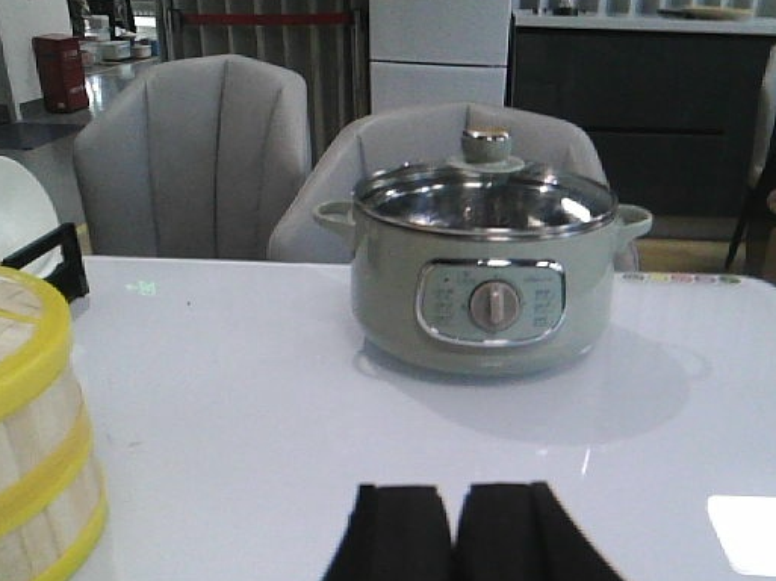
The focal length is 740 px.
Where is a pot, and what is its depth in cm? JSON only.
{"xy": [483, 265], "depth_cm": 57.2}
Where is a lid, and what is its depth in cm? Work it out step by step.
Pixel: (489, 211)
Opposite edges: (356, 201), (616, 201)
Size in pixels = 616 - 356 = 260 px
Real size ≈ 22.8 cm
Distance from the camera = focal length · real size / size in pixels = 740 · 22.8 / 260 = 64.9 cm
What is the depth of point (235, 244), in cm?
152.1
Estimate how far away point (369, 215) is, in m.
0.61
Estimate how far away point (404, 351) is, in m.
0.63
